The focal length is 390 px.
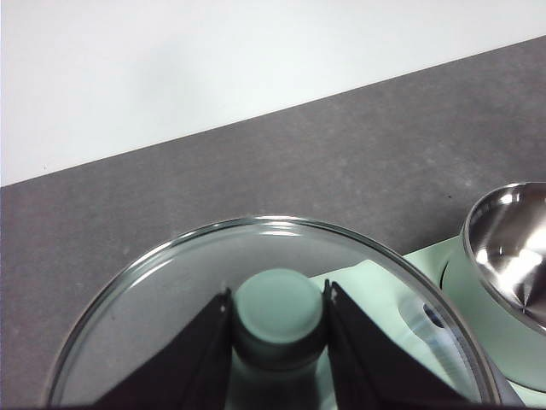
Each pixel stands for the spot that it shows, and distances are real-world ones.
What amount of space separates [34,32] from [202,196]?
28.5 cm

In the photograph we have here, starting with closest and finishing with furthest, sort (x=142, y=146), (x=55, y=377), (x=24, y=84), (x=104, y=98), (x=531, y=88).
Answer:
1. (x=55, y=377)
2. (x=24, y=84)
3. (x=104, y=98)
4. (x=142, y=146)
5. (x=531, y=88)

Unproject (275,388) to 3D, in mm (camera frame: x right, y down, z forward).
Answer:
(-1, 55, 117)

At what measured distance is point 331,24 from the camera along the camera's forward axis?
616 millimetres

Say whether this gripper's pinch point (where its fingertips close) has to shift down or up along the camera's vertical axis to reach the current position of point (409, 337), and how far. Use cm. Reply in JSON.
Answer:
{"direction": "down", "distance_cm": 2.6}

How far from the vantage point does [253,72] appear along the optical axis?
62.1 cm

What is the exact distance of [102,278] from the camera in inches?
18.65

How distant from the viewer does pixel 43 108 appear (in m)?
0.535

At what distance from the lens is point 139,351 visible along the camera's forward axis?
0.512 ft

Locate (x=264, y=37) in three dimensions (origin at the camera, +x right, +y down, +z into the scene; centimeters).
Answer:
(-2.3, -25.4, 58.7)

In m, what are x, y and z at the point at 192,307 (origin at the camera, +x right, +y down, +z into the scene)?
(-0.037, 0.044, 0.166)

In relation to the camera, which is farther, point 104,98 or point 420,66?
point 420,66

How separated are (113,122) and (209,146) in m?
0.147

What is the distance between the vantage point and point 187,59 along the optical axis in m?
0.564

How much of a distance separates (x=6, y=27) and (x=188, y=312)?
0.477 metres

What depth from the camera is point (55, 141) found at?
0.574 metres

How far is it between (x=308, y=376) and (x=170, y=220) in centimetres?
44.4

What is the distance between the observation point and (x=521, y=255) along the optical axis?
0.378m

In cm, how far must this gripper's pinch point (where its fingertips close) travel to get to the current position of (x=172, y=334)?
6.5

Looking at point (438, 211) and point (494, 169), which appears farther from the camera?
point (494, 169)

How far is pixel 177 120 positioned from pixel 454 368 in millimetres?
568

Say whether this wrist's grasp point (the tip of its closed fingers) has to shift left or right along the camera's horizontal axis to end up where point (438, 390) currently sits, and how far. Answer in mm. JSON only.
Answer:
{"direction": "right", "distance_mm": 27}

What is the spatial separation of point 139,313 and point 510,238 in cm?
34.7

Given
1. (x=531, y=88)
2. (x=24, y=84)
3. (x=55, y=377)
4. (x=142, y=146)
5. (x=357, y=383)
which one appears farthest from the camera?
(x=531, y=88)

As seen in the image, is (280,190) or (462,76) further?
(462,76)

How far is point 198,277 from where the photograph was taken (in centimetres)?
17.3

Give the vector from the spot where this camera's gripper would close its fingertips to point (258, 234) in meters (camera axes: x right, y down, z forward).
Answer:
(-0.011, -0.015, 0.065)
